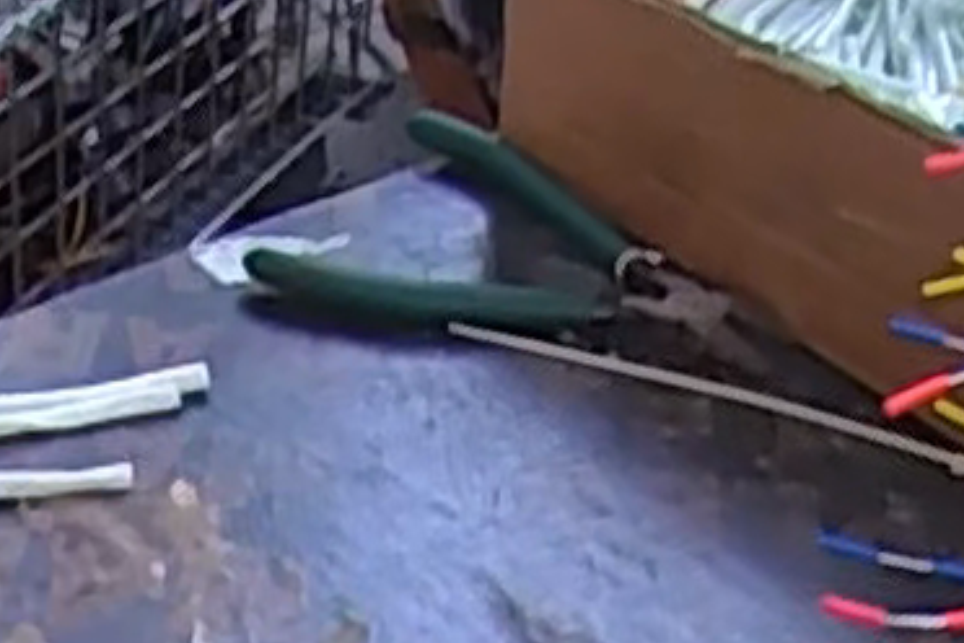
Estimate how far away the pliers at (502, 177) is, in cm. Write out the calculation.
Edge pixels: (242, 262), (668, 274)
Real size parallel to the image plane ≈ 13.3 cm
Size in the image = sqrt((668 - 242)^2 + (274 - 262)^2) = 426 px
Focal length ≈ 1950 px
Distance = focal length * real size / size in the image = 1950 * 13.3 / 426 = 60.9 cm
